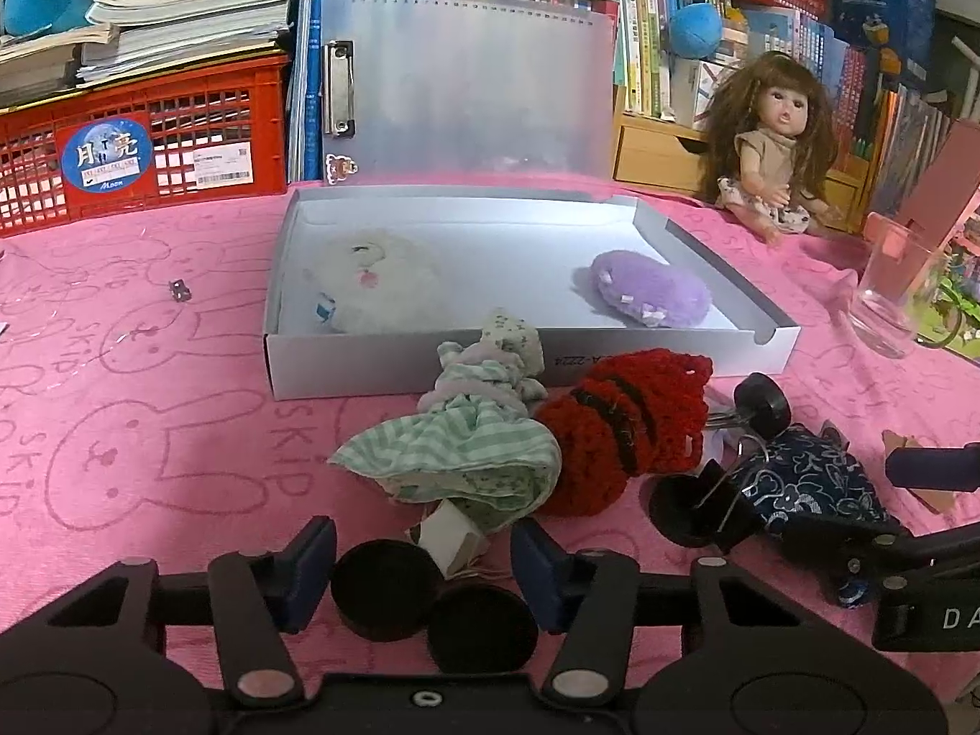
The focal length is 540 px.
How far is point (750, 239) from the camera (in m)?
0.489
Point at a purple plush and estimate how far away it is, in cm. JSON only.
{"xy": [642, 288], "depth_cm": 29.3}
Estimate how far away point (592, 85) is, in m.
0.502
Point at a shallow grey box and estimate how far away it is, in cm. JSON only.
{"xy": [514, 249], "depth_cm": 38.5}
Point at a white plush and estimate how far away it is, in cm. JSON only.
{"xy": [378, 284], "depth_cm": 25.9}
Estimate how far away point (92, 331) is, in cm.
28.4
